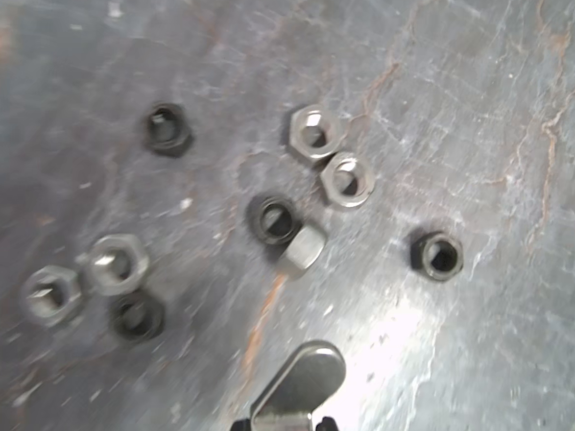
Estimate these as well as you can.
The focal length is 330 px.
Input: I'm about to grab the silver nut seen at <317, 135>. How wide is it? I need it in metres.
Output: 0.026 m
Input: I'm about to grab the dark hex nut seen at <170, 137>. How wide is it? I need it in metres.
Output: 0.021 m
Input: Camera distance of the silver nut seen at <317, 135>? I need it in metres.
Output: 0.165 m
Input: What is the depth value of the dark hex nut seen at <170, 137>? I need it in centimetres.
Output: 15.6 cm
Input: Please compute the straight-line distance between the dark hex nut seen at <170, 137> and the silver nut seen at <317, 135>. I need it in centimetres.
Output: 7.1 cm
